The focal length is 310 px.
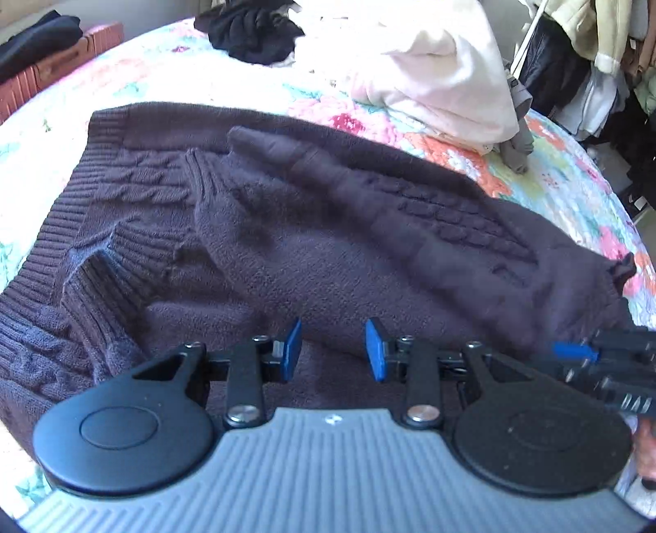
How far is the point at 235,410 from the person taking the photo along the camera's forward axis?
2.42 inches

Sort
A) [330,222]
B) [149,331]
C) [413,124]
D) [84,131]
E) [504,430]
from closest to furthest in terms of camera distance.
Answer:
[504,430] → [149,331] → [330,222] → [84,131] → [413,124]

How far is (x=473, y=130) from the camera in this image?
1.217ft

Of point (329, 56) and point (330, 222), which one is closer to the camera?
point (330, 222)

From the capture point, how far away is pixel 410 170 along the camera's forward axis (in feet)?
1.00

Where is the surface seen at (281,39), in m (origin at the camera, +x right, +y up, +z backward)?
(-0.100, 0.425, -0.492)

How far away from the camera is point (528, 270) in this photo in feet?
0.92

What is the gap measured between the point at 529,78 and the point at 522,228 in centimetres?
114.0

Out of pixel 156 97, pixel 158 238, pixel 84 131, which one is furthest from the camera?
pixel 156 97

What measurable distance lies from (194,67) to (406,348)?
0.54 m

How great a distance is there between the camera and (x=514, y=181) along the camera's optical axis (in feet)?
1.38

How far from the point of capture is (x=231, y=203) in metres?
0.20

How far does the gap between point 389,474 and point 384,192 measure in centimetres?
26.4

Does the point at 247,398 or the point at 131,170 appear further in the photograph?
the point at 131,170

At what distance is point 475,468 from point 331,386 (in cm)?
14.3

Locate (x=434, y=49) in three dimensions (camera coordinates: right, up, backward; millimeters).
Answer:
(114, 228, -272)

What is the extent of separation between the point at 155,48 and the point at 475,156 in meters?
0.67

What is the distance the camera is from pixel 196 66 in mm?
419

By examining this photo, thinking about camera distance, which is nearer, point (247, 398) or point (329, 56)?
point (247, 398)

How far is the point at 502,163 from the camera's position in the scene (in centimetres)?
44.7

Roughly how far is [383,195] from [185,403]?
0.25 m

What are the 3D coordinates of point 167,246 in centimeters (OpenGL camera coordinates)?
(-11.4, 0.6, -19.3)

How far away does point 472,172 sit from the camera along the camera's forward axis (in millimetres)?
388
